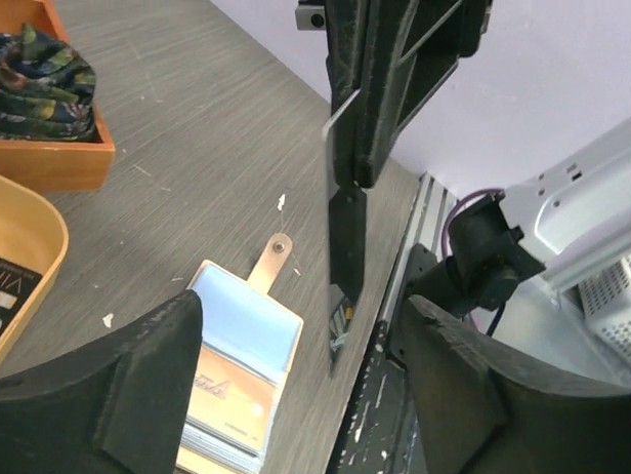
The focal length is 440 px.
Input: Left or right of the claw is the rolled patterned cloth located at x=29, y=72?
Output: left
Input: How far away does the rolled patterned cloth located at x=29, y=72 sit from the point where this was shot?
Output: 29.6 centimeters
